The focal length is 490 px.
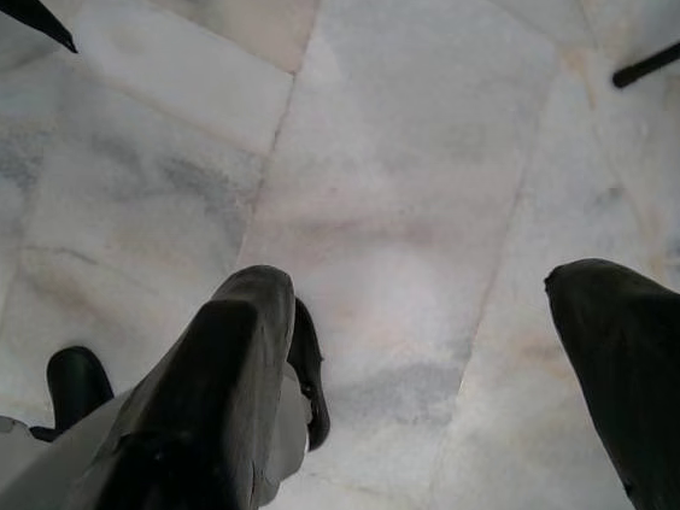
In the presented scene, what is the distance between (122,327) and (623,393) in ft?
2.148

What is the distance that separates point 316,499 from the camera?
0.643 m

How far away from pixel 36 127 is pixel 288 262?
375 millimetres

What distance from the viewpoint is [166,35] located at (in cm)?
62.9

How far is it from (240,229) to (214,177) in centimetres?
7.6

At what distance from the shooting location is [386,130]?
0.628 m

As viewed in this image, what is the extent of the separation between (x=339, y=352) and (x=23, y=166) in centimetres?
48.0

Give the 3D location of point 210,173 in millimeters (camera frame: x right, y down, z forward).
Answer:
(-169, -108, 632)

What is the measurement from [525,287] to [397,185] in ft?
0.706

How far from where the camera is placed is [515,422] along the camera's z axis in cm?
63.1

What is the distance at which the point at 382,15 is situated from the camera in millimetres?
625

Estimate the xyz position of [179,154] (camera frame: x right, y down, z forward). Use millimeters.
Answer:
(-210, -131, 632)

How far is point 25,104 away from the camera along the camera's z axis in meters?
0.633

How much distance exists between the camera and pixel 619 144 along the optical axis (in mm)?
623

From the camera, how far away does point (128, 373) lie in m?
0.637

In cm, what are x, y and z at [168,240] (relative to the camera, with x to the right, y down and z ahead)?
(-22.4, -1.9, 63.4)

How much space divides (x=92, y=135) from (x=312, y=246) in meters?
0.324

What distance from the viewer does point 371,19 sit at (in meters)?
0.625
